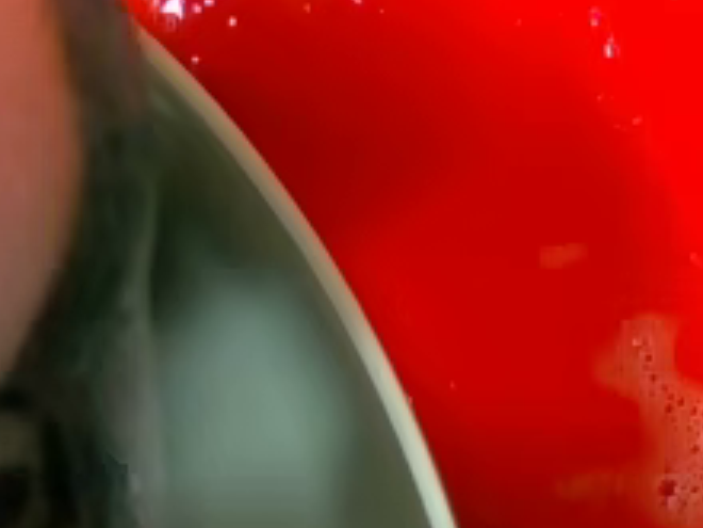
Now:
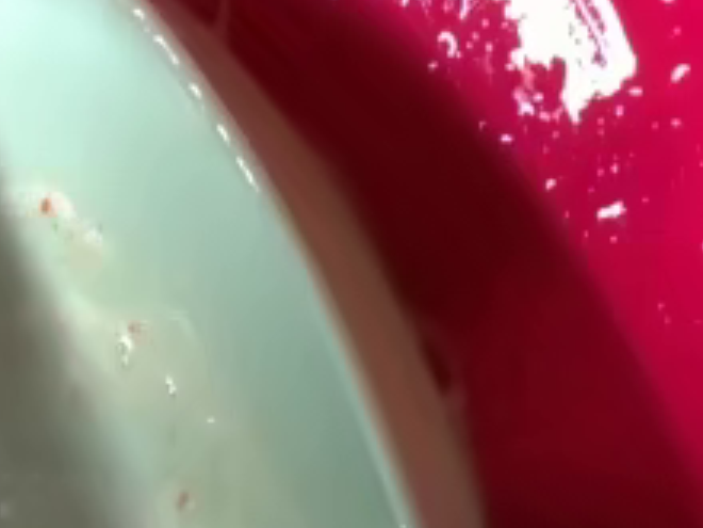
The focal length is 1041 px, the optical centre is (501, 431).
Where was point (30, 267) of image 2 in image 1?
out of view
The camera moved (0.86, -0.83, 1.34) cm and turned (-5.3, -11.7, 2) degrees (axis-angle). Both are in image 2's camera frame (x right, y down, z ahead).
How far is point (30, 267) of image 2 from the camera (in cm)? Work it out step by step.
In image 1: out of view, so can't triangulate
Depth by eye ≈ 10.8 cm
